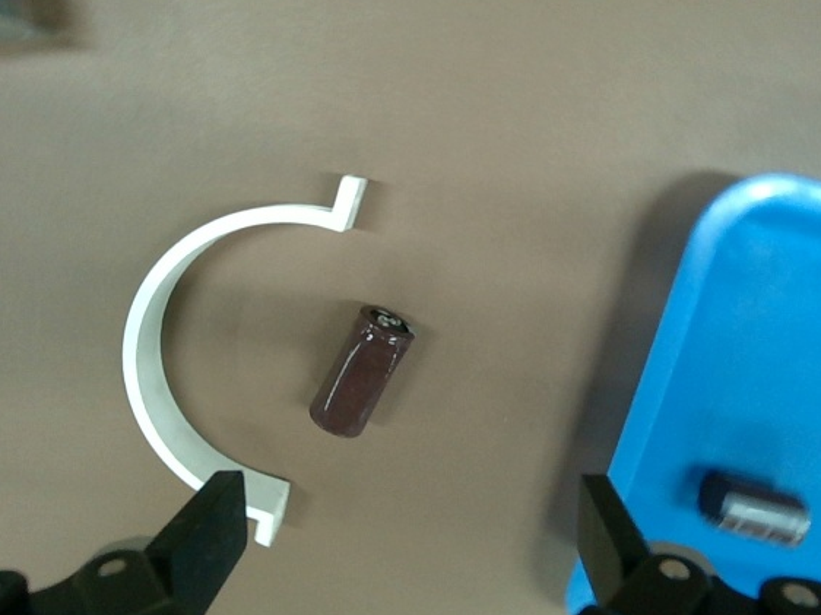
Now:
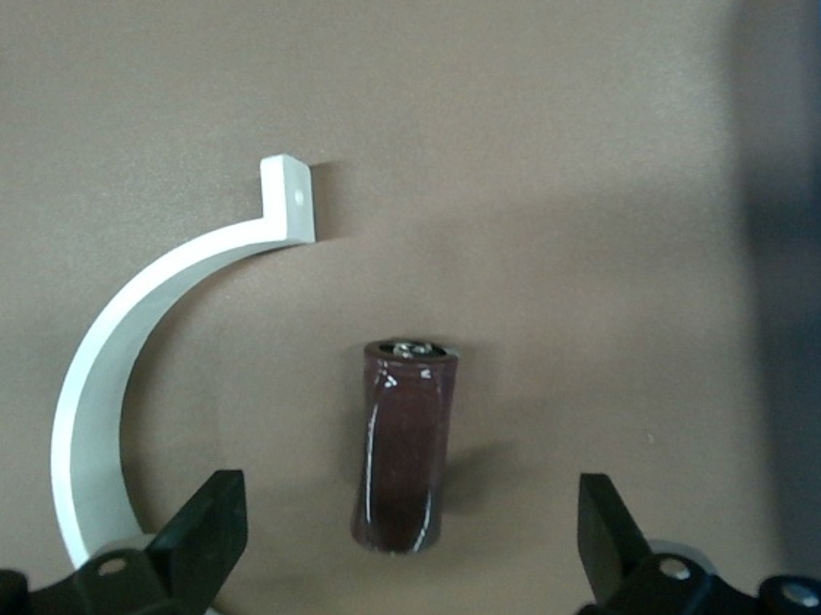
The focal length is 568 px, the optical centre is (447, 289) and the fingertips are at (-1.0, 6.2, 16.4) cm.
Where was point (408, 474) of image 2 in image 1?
[360, 393]
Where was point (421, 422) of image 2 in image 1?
[379, 366]
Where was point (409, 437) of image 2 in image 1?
[369, 372]
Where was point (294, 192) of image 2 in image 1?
[355, 200]
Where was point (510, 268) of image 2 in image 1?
[466, 292]
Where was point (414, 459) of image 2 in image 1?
[367, 386]
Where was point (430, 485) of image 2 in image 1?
[368, 404]
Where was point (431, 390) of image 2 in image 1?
[392, 351]
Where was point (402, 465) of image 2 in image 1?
[359, 387]
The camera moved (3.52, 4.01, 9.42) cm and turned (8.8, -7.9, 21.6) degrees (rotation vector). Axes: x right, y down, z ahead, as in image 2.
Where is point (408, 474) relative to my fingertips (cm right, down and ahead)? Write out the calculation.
In image 1: (360, 393)
Lens distortion: small
Corrected for the turn = (360, 393) rotated by (-8.8, 7.9, -21.6) degrees = (498, 495)
Shift in x = 498 - 408 = 90 px
Pixels from centre = 498 - 447 = 51 px
Depth = (focal length × move right - pixels from centre × move ahead) / shift = (568 × 3.52 - 51 × 9.42) / 90 = (1999.36 - 480.42) / 90 = 1518.94 / 90 = 16.9 cm
Right of the camera = (x - centre x) × depth / focal length = (408 - 447) × 16.9 / 568 = -1.2 cm
Down from the camera = (y - centre y) × depth / focal length = (474 - 289) × 16.9 / 568 = 5.5 cm
Offset = (right, down, depth) - fingertips = (-1.2, 5.5, 16.9) - (-1.0, 6.2, 16.4) = (-0.2, -0.7, 0.5) cm
Between the fingers? maybe
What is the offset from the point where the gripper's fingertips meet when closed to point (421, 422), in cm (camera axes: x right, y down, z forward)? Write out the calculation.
In image 1: (379, 366)
Lens distortion: small
Corrected for the turn = (379, 366) rotated by (-8.8, 7.9, -21.6) degrees = (506, 461)
Shift in x = 506 - 421 = 85 px
Pixels from centre = 506 - 447 = 59 px
Depth = (focal length × move right - pixels from centre × move ahead) / shift = (568 × 3.52 - 59 × 9.42) / 85 = (1999.36 - 555.78) / 85 = 1443.58 / 85 = 17.0 cm
Right of the camera = (x - centre x) × depth / focal length = (421 - 447) × 17.0 / 568 = -0.8 cm
Down from the camera = (y - centre y) × depth / focal length = (422 - 289) × 17.0 / 568 = 4.0 cm
Offset = (right, down, depth) - fingertips = (-0.8, 4.0, 17.0) - (-1.0, 6.2, 16.4) = (0.2, -2.2, 0.6) cm
Between the fingers? no
